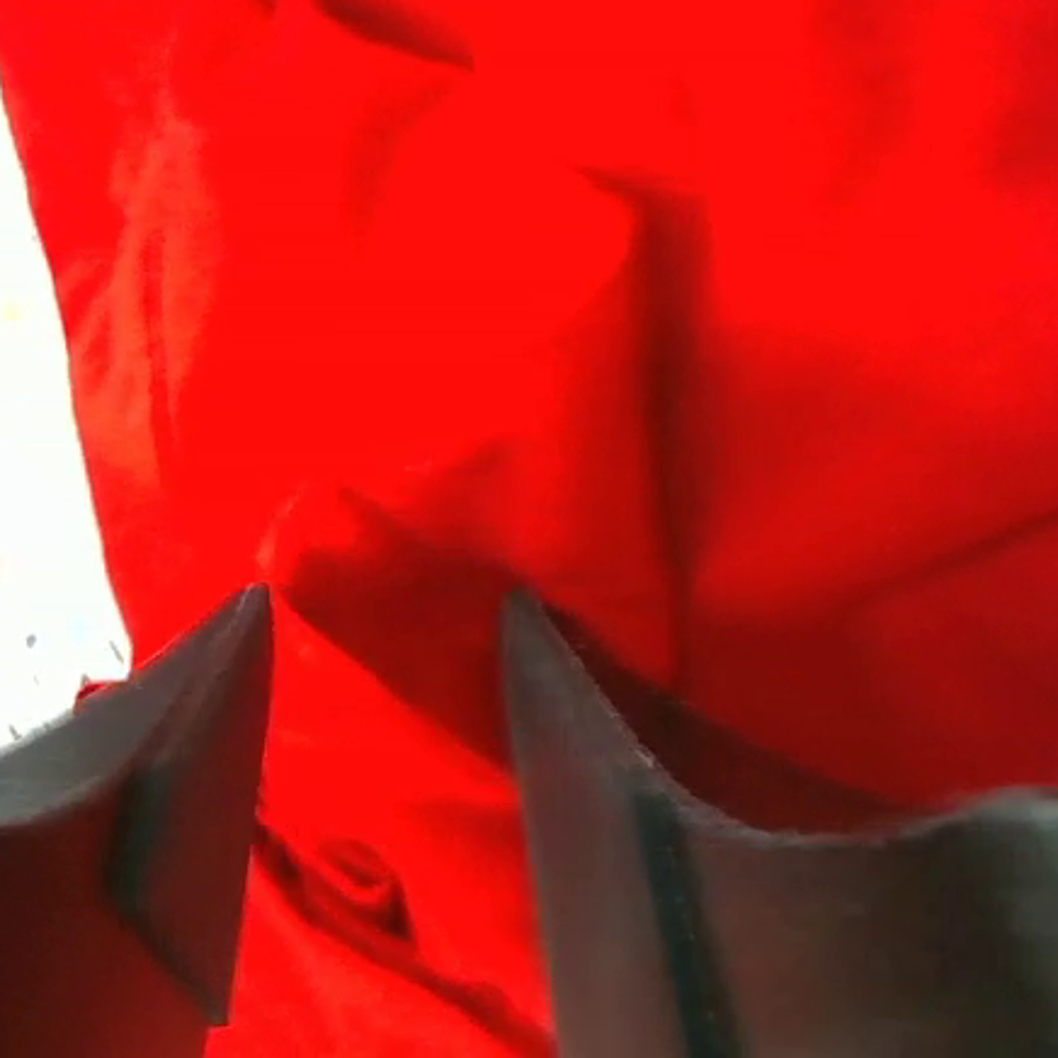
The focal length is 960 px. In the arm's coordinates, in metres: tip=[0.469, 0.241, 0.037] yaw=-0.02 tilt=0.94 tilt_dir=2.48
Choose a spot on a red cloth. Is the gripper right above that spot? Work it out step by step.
Red cloth: at (663, 258)
Spot straight below the gripper: (386, 605)
Offset right in the picture ≈ 0.036 m
Offset up in the picture ≈ 0.056 m
Picture right, in the arm's axes = (cos(yaw), sin(yaw)) = (cos(-0.02), sin(-0.02)) = (1.000, -0.020)
Picture up, in the arm's axes = (-sin(yaw), cos(yaw)) = (0.020, 1.000)
Move = offset right × picture right + offset up × picture up = 0.036 × (1.000, -0.020) + 0.056 × (0.020, 1.000) = (0.037, 0.055) m
New position = tip + move = (0.469, 0.241) + (0.037, 0.055) = (0.506, 0.296) m
Distance to move = √(0.037² + 0.055²) = 0.066 m
Lined up (within 0.02 m)? 0.066 ≥ 0.02, so no
